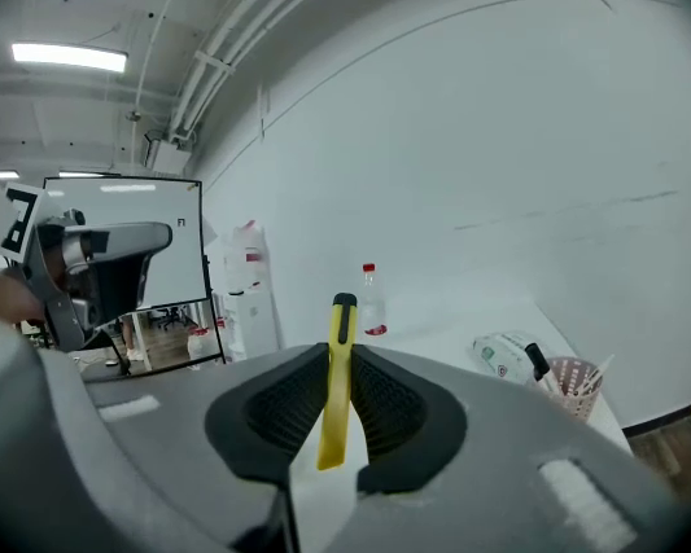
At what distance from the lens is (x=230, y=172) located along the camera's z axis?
1.614 metres

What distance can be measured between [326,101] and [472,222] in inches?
40.70

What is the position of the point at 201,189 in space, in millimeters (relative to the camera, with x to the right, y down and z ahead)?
(-1037, -599, 1121)

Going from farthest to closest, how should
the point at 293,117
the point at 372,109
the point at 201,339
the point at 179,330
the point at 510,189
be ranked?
the point at 179,330 > the point at 201,339 > the point at 293,117 > the point at 372,109 > the point at 510,189

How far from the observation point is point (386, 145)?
0.744 meters

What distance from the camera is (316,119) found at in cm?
93.1

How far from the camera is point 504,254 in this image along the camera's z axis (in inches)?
22.78

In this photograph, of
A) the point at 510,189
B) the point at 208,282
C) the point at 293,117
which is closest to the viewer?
the point at 510,189

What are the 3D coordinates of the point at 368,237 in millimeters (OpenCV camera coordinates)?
(107, -177, 877)

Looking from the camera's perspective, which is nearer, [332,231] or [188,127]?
[332,231]

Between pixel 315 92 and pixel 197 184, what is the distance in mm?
1030

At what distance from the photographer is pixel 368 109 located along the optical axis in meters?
0.747

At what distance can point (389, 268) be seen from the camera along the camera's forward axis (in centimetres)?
84.6

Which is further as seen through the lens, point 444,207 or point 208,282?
point 208,282

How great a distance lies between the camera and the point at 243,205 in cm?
149.9

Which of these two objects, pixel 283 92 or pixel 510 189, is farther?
pixel 283 92

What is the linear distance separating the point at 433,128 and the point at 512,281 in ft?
2.159

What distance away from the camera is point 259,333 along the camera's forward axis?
128.8cm

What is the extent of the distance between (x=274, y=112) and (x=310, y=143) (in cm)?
59.9

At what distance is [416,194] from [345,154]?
43.2 cm

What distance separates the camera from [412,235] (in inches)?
30.00

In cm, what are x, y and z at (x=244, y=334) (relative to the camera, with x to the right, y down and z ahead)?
(-65.8, 39.5, 119.2)

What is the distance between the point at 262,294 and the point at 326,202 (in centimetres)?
78.4
